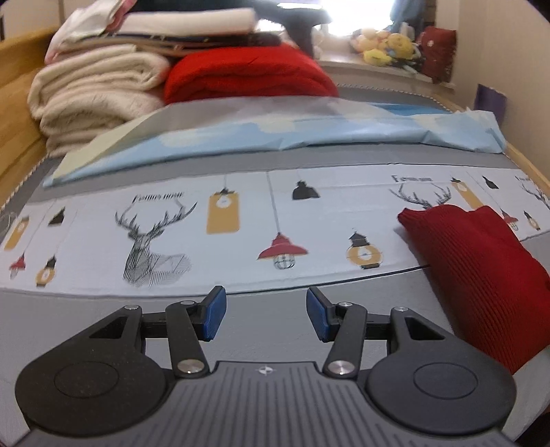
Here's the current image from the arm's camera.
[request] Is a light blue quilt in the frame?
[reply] Yes
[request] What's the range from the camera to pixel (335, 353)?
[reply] Roughly 0.067 meters from the viewpoint.
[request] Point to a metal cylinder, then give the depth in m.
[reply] There isn't a metal cylinder in this view.
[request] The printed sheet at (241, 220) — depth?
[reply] 0.469 meters from the camera.
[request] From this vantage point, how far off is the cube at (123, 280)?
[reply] There isn't a cube in this view.
